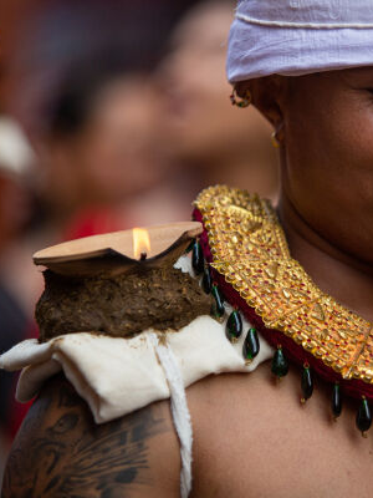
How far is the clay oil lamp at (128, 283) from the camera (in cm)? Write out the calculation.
Endpoints: (35, 322), (209, 297)
Real span ~ 34.5 cm
Apparent span = sqrt((209 - 35)**2 + (322 - 297)**2) = 176 px
Focal length ~ 840 px
Depth = focal length * real span / apparent span = 840 * 34.5 / 176 = 164.7 cm
